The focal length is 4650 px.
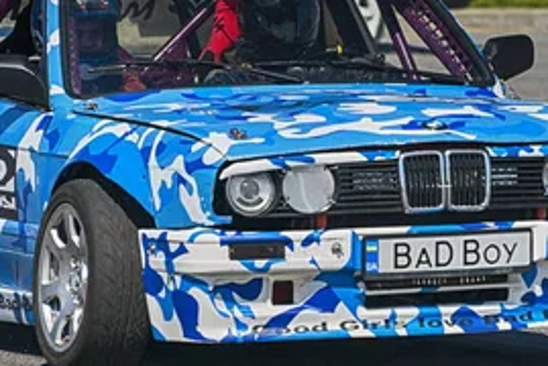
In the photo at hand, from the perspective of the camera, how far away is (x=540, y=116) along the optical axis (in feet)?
49.9

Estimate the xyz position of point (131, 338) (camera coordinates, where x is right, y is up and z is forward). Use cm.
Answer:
(-45, -49, 1465)

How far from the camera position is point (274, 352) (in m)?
16.1

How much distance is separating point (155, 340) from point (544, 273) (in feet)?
4.56

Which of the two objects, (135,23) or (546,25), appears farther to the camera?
(546,25)

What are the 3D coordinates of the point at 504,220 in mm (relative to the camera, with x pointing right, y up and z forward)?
(729, -119, 14710)

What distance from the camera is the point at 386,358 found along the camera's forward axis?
15.8 metres

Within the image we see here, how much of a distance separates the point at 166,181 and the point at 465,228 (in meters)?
0.95

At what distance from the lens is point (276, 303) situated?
14.3m

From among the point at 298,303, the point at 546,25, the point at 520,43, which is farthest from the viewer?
the point at 546,25

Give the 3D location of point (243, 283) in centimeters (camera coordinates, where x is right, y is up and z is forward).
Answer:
(-9, -31, 1430)

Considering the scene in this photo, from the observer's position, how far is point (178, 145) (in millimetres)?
14488

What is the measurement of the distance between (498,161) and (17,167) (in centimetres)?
191

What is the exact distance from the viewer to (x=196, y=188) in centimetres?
1430

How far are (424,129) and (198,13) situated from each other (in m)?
2.00

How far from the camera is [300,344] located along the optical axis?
16441 mm

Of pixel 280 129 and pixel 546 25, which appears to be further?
pixel 546 25

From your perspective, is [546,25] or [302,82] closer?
[302,82]

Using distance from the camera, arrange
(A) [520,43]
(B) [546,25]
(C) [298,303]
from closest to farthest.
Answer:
(C) [298,303] → (A) [520,43] → (B) [546,25]

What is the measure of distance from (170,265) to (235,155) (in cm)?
40

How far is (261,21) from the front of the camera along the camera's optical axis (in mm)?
16580

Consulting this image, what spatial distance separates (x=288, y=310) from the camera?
14342 millimetres

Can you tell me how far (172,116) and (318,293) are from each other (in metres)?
0.99
